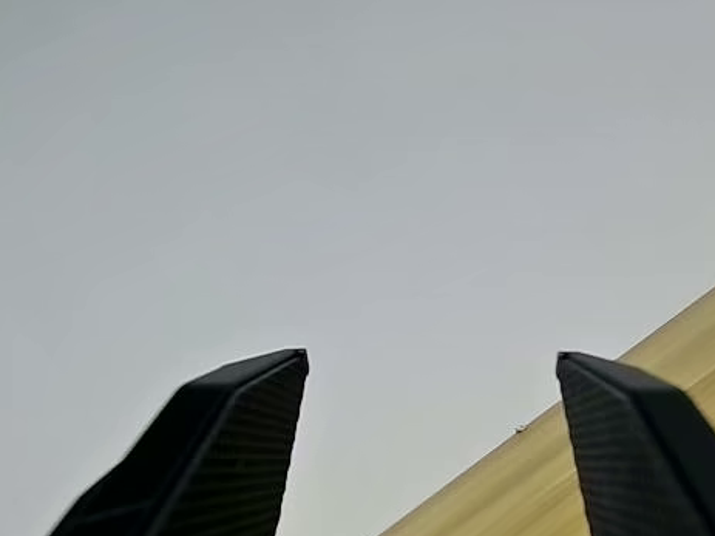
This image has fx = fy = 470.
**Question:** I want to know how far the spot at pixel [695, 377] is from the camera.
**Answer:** around 542 millimeters

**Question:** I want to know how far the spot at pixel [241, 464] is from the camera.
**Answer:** around 72 millimeters

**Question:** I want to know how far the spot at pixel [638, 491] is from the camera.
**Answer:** around 59 millimeters

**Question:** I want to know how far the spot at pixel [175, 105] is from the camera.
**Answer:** around 802 millimeters

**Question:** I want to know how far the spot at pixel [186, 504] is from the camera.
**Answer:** around 58 millimeters

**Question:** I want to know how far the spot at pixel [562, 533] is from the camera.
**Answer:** around 451 millimeters

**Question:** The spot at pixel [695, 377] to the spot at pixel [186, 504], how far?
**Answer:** around 672 millimeters

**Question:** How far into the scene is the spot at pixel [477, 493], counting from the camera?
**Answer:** around 660 millimeters

